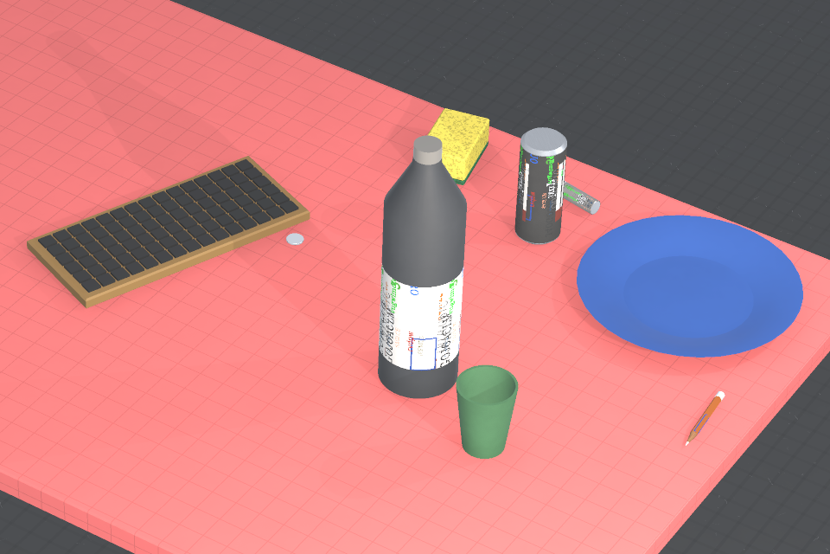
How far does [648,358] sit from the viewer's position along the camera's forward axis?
3.77 m

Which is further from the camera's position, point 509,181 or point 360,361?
point 509,181

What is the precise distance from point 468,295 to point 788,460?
1.12 metres

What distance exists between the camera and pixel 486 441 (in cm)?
360.6

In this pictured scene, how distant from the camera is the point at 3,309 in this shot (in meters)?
3.79

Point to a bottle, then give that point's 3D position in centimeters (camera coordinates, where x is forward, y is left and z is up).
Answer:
[422,277], at (359.5, -0.8, 0.0)

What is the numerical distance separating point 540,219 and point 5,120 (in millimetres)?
670

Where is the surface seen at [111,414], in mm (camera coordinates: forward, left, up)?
(3663, 326, -147)

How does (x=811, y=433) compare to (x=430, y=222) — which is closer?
(x=430, y=222)

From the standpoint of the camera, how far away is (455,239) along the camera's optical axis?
3.58 meters

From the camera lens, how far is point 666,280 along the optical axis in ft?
12.70

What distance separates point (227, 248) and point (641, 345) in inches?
19.43

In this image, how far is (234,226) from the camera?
12.793 feet

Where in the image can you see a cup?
[485, 409]

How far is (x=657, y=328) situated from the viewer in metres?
3.80

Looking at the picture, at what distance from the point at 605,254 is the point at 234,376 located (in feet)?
1.53

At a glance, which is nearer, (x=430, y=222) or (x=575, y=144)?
(x=430, y=222)

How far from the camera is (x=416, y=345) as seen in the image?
11.985 feet

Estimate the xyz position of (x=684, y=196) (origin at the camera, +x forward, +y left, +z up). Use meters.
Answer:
(5.305, -0.420, 0.125)
